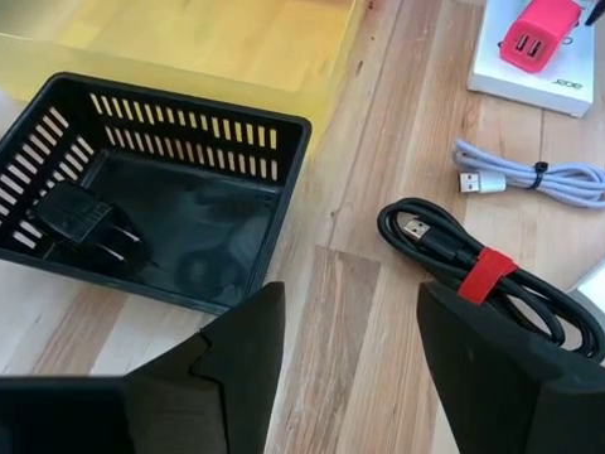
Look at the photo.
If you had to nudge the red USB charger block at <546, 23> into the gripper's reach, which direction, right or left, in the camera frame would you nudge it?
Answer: left
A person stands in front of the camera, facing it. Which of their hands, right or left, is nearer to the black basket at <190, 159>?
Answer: right
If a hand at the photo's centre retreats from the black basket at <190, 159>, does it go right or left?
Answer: right
